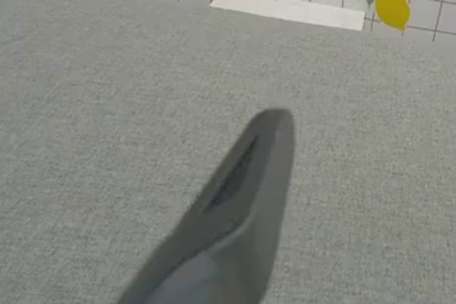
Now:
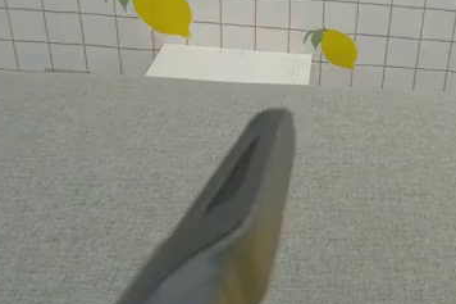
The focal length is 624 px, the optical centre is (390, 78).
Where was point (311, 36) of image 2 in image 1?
out of view
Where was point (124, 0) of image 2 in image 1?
out of view
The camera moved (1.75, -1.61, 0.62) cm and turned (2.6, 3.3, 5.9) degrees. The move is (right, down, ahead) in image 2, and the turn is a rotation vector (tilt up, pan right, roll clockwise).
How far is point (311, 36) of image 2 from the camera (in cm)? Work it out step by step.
Match in image 1: out of view, so can't triangulate
Depth by eye: about 92.3 cm
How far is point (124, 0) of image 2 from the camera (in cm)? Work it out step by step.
Match in image 1: out of view, so can't triangulate
Depth by eye: about 87.5 cm
